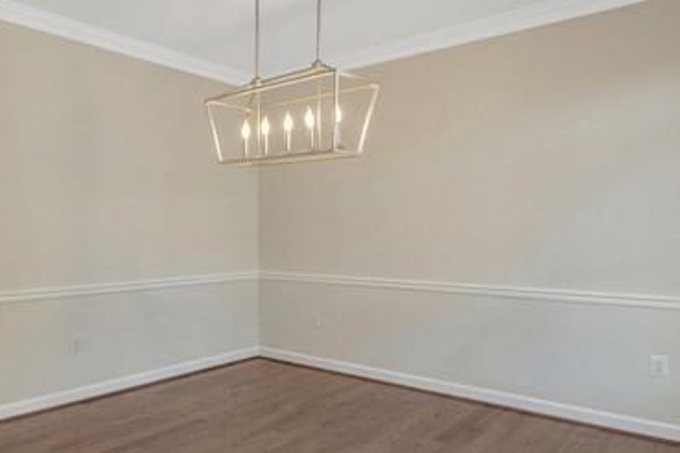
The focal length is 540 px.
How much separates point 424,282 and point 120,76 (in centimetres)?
293

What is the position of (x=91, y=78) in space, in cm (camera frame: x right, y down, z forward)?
(-190, -112, 394)

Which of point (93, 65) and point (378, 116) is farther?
point (378, 116)

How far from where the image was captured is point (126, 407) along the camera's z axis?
3.74 meters

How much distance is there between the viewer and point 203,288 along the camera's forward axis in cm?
488

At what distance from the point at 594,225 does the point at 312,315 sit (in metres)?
2.49

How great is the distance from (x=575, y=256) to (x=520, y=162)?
2.46 feet

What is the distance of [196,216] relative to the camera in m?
4.83

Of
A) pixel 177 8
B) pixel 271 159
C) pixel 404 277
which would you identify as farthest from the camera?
pixel 404 277

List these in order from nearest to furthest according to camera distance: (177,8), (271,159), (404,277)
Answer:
(271,159) < (177,8) < (404,277)

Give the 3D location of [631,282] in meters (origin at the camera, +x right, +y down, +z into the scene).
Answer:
(1.82, 0.36, 3.61)

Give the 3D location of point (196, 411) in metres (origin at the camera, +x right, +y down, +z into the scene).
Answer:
(-1.04, 1.34, 3.72)

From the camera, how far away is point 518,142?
401 cm

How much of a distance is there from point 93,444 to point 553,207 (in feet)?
11.1

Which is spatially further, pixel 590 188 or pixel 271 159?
pixel 590 188

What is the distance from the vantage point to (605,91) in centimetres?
371

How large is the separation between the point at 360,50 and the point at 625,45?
6.45 ft

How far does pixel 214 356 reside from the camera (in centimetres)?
495

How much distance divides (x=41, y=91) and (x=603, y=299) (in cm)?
407

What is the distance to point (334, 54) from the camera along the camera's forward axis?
4.82 m

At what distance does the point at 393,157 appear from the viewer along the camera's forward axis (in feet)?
15.1

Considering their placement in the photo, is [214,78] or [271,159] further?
[214,78]

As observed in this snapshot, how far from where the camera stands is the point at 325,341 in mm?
4960
